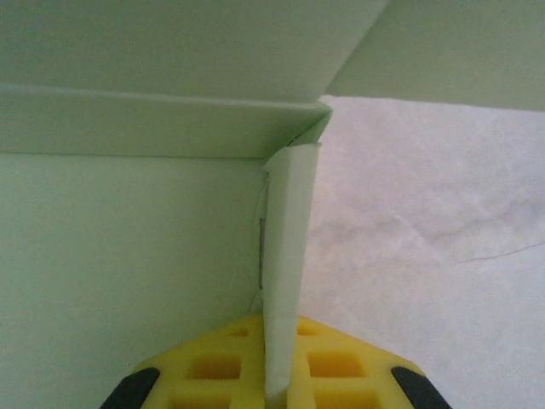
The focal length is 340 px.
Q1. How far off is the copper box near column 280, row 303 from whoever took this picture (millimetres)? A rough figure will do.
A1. I can't see the copper box here.

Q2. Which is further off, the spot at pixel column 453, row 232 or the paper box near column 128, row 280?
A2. Of the spot at pixel column 453, row 232 and the paper box near column 128, row 280, the camera is farther from the spot at pixel column 453, row 232.

